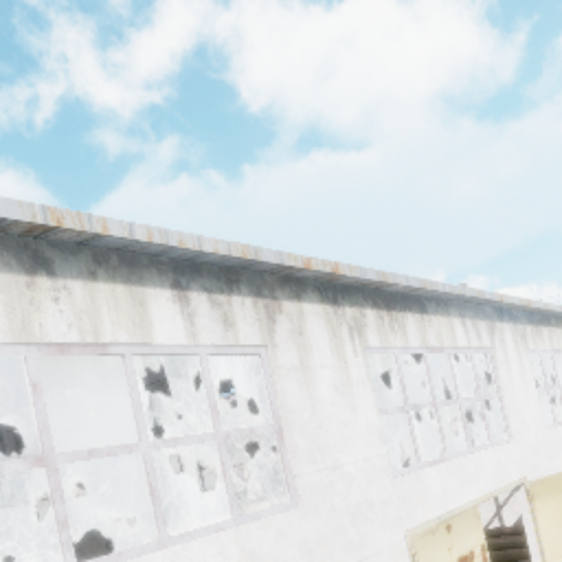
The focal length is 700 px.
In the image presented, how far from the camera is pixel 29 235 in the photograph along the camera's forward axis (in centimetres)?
669

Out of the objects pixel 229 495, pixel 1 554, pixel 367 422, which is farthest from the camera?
pixel 1 554

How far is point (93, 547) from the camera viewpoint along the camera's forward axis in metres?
24.1

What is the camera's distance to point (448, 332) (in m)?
13.6

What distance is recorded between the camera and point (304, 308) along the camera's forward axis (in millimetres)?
9905

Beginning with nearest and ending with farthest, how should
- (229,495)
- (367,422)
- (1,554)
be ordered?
(229,495) < (367,422) < (1,554)

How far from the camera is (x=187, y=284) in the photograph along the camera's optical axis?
8200 mm

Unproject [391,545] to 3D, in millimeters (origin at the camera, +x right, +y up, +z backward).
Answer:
(1649, -3937, -9766)

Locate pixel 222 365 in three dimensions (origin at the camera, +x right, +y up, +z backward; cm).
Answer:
(-166, -262, -2059)

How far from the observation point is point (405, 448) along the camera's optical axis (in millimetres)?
26303

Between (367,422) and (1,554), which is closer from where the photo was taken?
(367,422)

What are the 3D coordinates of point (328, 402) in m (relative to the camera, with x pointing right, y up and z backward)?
(0.67, -1.75, -9.64)

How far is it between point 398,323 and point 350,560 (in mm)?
4488

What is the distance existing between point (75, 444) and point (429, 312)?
54.6 ft

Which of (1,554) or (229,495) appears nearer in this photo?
(229,495)

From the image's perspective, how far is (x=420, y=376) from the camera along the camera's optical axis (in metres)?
26.1

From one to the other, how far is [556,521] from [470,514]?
3.88m

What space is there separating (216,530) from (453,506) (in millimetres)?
5871

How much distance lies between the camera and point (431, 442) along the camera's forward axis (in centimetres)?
2567

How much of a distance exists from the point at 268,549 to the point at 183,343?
257cm

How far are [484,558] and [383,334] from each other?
4619 mm

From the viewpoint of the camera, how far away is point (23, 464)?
5.90 m
